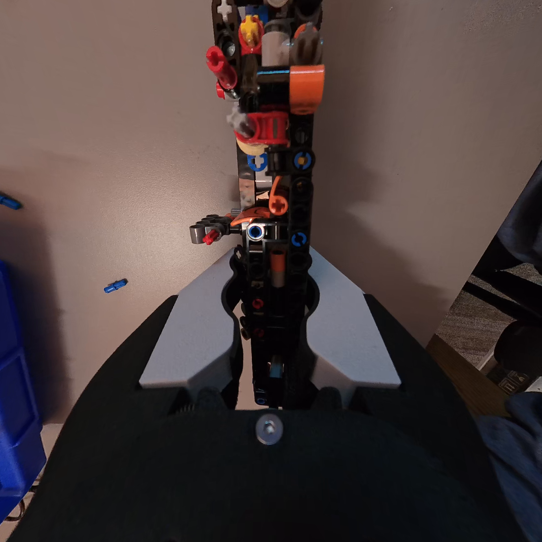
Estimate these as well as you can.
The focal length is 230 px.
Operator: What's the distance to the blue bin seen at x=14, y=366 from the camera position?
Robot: 0.163 metres.
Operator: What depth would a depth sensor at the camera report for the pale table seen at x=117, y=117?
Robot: 0.140 metres.
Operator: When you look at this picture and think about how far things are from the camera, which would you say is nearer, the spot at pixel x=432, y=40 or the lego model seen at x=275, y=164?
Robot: The lego model seen at x=275, y=164.
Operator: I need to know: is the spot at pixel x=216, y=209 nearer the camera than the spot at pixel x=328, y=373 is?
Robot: No.
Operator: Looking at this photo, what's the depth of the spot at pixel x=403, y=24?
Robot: 0.139 metres.
